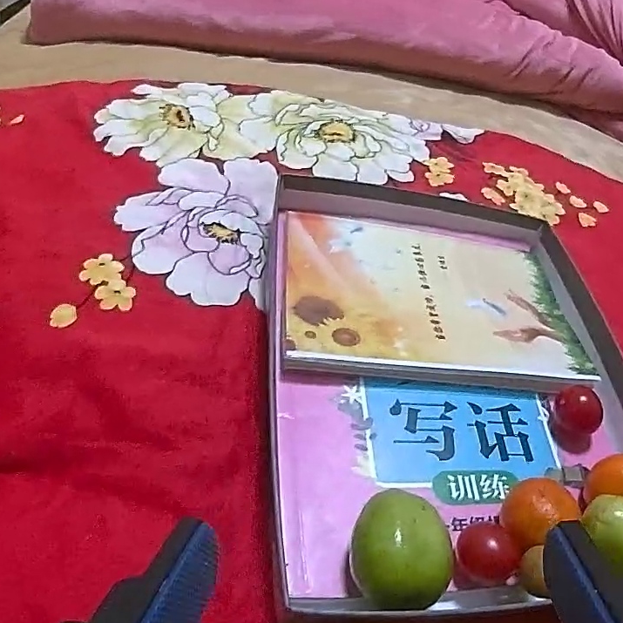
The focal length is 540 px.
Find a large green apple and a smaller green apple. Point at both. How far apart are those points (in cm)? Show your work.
Large green apple: pixel (398, 553), depth ≈ 20.5 cm
Smaller green apple: pixel (616, 522), depth ≈ 23.7 cm
Gap in the image plane ≈ 10.6 cm
Depth gap = 23.7 − 20.5 = 3.2 cm
Straight-line distance = √(gap in the image plane² + depth gap²) = √(10.6² + 3.2²) = 11.1 cm
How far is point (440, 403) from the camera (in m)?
0.307
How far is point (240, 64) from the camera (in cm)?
56.1
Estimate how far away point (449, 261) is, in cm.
38.5
